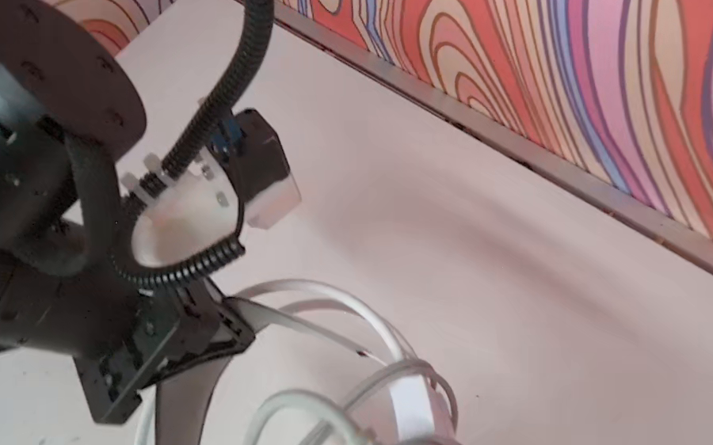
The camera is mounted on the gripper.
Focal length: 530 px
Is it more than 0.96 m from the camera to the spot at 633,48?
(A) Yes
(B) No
B
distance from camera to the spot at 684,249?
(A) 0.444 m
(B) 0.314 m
A
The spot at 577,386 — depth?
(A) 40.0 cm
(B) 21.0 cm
A
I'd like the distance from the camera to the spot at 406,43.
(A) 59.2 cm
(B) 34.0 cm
A
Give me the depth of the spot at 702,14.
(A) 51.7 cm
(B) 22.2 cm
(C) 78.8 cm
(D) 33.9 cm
D
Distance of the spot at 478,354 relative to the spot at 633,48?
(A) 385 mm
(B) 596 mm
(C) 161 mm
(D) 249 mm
D
